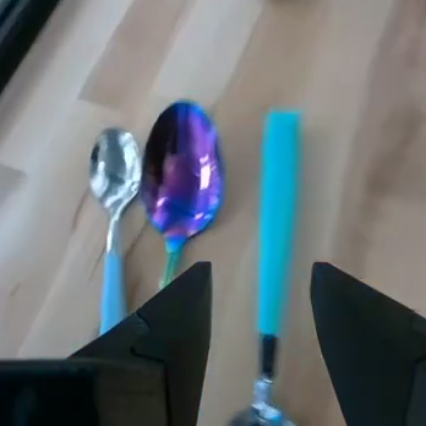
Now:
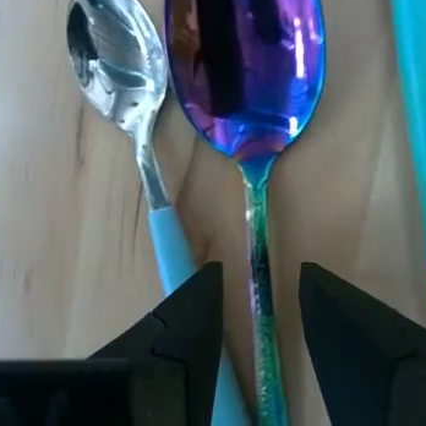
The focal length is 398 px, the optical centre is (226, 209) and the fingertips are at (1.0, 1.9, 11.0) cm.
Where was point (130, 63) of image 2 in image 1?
[120, 171]
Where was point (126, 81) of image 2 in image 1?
[115, 180]
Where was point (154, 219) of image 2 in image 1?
[108, 263]
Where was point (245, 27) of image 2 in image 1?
[181, 160]
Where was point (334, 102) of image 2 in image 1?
[226, 216]
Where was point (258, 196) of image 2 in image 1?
[172, 260]
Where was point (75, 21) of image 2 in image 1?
[97, 145]
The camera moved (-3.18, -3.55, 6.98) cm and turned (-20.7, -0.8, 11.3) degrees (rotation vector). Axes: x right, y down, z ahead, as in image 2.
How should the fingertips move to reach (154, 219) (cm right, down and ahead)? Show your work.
Match in image 1: (108, 263)
Lens distortion: small
Without the rotation = (108, 263) rotated by (20.7, 0.8, -11.3) degrees = (112, 140)
Shift in y = 140 − 219 = -79 px
Pixels from centre = 140 − 209 = -69 px
Depth = (focal length × move down − pixels from centre × move ahead) / shift = (398 × (-3.55) − (-69) × 6.98) / (-79) = (-1412.9 − (-481.62)) / (-79) = -931.28 / (-79) = 11.8 cm
Right of the camera = (x − centre x) × depth / focal length = (154 − 226) × 11.8 / 398 = -2.1 cm
Down from the camera = (y − centre y) × depth / focal length = (219 − 209) × 11.8 / 398 = 0.3 cm
From the fingertips = (right, down, depth) − fingertips = (-2.1, 0.3, 11.8) − (1.0, 1.9, 11.0) = (-3.1, -1.6, 0.8) cm
If I closed now, would that point be between the fingertips? maybe
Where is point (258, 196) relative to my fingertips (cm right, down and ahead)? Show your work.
Match in image 1: (172, 260)
Lens distortion: small
Without the rotation = (172, 260) rotated by (20.7, 0.8, -11.3) degrees = (174, 125)
Shift in x = 174 − 258 = -84 px
Pixels from centre = 174 − 226 = -52 px
Depth = (focal length × move right − pixels from centre × move ahead) / shift = (398 × (-3.18) − (-52) × 6.98) / (-84) = (-1265.64 − (-362.96)) / (-84) = -902.68 / (-84) = 10.7 cm
Right of the camera = (x − centre x) × depth / focal length = (258 − 226) × 10.7 / 398 = 0.9 cm
Down from the camera = (y − centre y) × depth / focal length = (196 − 209) × 10.7 / 398 = -0.3 cm
From the fingertips = (right, down, depth) − fingertips = (0.9, -0.3, 10.7) − (1.0, 1.9, 11.0) = (-0.1, -2.2, -0.3) cm
If I closed now, would that point be between the fingertips? no
